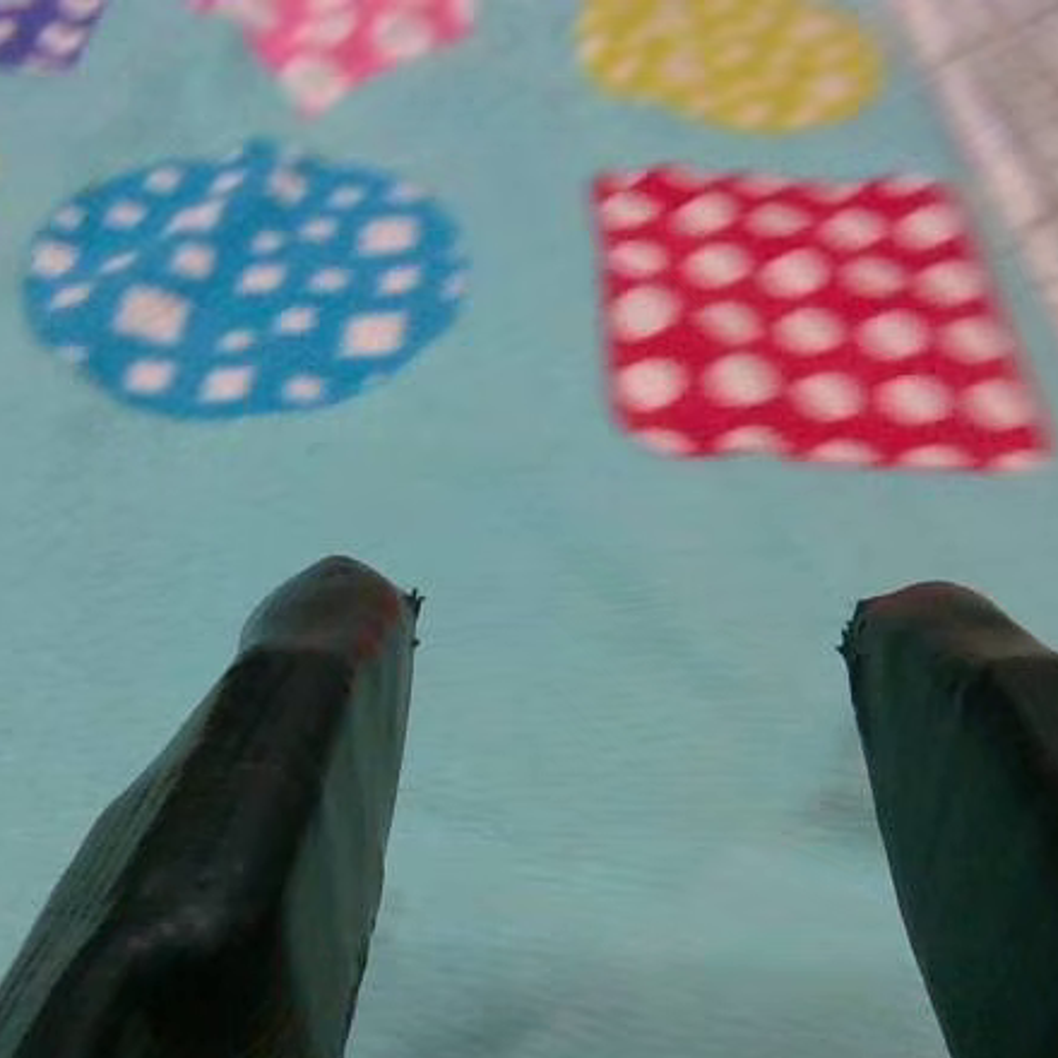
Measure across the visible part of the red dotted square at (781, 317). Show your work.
Physical span ≈ 13.7 cm
Edge pixels: (605, 312), (1009, 325)
Apparent span = √((1009 − 605)² + (325 − 312)²) = 404 px
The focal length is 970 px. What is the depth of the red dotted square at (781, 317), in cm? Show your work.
Distance from the camera = focal length × physical span / apparent span = 970 × 13.7 / 404 = 32.9 cm
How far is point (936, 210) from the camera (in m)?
0.360
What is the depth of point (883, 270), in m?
0.335
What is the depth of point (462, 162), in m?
0.351
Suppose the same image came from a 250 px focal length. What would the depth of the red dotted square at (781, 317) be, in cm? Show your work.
Distance from the camera = focal length × physical span / apparent span = 250 × 13.7 / 404 = 8.5 cm
